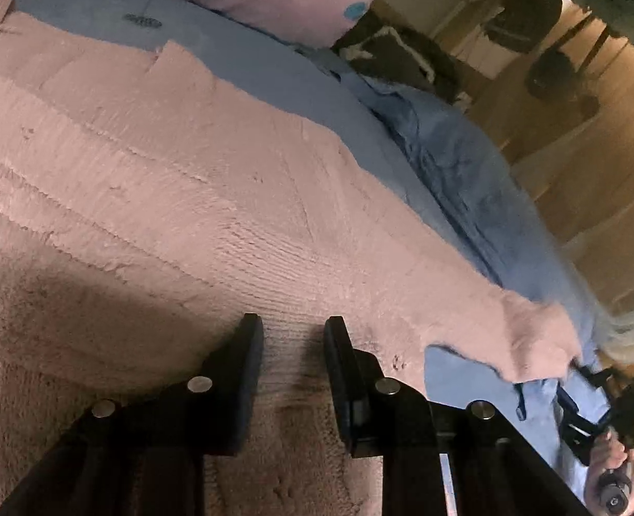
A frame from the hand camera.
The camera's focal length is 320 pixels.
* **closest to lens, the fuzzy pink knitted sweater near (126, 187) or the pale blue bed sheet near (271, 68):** fuzzy pink knitted sweater
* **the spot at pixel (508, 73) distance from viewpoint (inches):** 30.6
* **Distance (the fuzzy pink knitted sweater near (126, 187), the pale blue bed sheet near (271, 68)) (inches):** 12.7
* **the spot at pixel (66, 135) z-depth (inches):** 3.7
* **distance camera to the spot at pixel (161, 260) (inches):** 4.1
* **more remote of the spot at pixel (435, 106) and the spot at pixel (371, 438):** spot at pixel (435, 106)
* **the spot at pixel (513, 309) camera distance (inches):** 12.4
